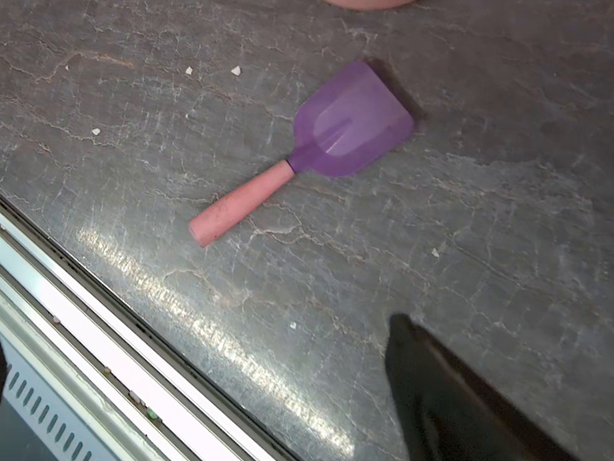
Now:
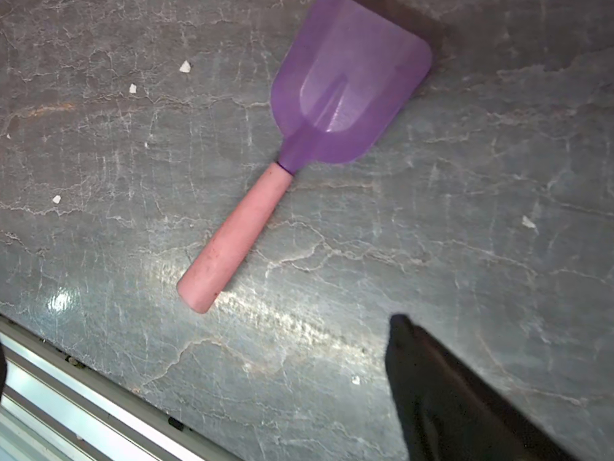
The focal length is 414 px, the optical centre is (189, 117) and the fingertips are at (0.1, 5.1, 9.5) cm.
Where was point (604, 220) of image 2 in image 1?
[479, 264]
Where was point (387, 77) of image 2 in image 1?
[378, 131]
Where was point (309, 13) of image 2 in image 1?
[340, 68]
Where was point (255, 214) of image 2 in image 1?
[262, 191]
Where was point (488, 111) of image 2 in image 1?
[433, 176]
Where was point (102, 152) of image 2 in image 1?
[147, 108]
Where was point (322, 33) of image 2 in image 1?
[346, 85]
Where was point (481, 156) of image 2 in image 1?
[420, 202]
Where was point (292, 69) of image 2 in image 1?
[317, 101]
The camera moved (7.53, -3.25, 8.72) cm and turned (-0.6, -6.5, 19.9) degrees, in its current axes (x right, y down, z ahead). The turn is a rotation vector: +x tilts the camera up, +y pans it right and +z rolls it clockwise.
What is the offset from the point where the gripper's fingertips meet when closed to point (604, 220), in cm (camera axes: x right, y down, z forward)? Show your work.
In image 1: (479, 264)
Lens distortion: small, but non-square pixels can throw off triangulation
Estimated depth ≈ 20.0 cm
Right of the camera ≈ 20.1 cm
Down from the camera ≈ 4.7 cm
From the fingertips = (right, down, depth) − fingertips = (20.1, 4.7, 20.0) − (0.1, 5.1, 9.5) = (20.0, -0.4, 10.5) cm
Between the fingers? no
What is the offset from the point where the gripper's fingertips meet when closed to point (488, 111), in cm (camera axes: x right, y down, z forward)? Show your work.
In image 1: (433, 176)
Lens distortion: small, but non-square pixels can throw off triangulation
Estimated depth ≈ 22.4 cm
Right of the camera = (x − centre x) × depth ÷ focal length = (488 − 189) × 22.4 ÷ 414 = 16.2 cm
Down from the camera = (y − centre y) × depth ÷ focal length = (111 − 117) × 22.4 ÷ 414 = -0.3 cm
From the fingertips = (right, down, depth) − fingertips = (16.2, -0.3, 22.4) − (0.1, 5.1, 9.5) = (16.1, -5.4, 12.9) cm
Between the fingers? no
